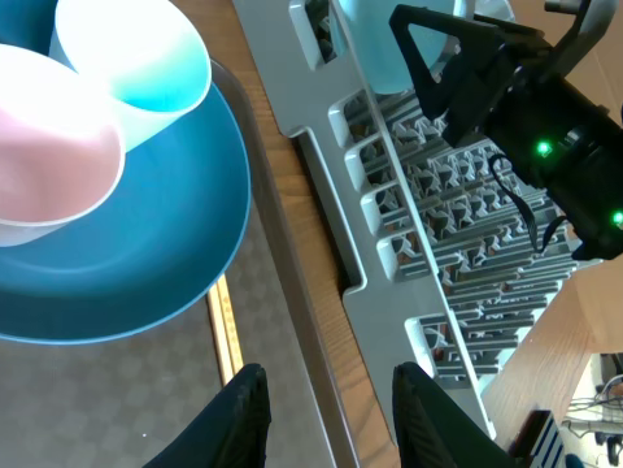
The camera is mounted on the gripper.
Estimate how far pixel (436, 393) lies from pixel (230, 152) in the physical scene. Use centimeters.
roughly 25 cm
Tell me how far into the scene pixel (541, 89) sits, measured from the camera. Use centimeters.
roughly 25 cm
Pixel (230, 152) is how far from the camera? Use centimeters.
roughly 29 cm
What is the distance between the camera and pixel (226, 126)? Use centimeters.
roughly 29 cm
